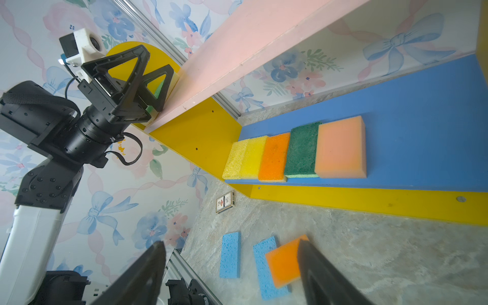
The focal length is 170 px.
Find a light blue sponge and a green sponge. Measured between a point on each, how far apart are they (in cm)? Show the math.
Light blue sponge: at (231, 239), depth ≈ 57.1 cm
Green sponge: at (302, 147), depth ≈ 36.3 cm
Difference across the image ≈ 32.0 cm
Depth difference = 57.1 - 36.3 = 20.8 cm
Distance = √(difference across the image² + depth difference²) = √(32.0² + 20.8²) = 38.2 cm
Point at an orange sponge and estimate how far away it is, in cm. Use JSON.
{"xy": [282, 258], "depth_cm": 41.4}
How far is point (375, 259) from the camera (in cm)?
32.5
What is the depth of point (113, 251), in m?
0.65
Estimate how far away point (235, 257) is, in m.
0.53
